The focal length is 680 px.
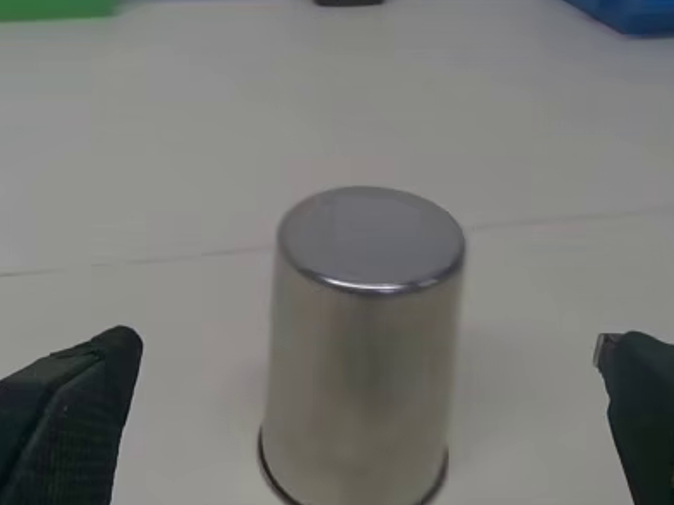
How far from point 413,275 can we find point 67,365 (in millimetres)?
89

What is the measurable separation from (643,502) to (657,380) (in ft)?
0.057

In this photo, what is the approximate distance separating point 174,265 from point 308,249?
0.451 feet

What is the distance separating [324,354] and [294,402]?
0.019 m

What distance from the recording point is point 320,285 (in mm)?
151

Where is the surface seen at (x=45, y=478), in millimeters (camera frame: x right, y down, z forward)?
(-30, 23, 67)

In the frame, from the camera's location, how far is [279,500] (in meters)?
0.194

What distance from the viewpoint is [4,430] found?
0.066 metres

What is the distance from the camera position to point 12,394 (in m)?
0.072

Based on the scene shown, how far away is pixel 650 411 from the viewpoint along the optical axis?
0.084 m

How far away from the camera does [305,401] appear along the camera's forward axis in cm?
16.8

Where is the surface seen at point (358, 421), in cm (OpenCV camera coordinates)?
(0.5, 4.3, 16.8)

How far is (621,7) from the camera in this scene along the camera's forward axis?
551 millimetres

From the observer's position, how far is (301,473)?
0.592 ft

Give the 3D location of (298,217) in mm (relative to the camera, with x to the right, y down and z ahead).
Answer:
(-10, -9, 170)

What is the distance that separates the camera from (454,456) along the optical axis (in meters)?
0.208
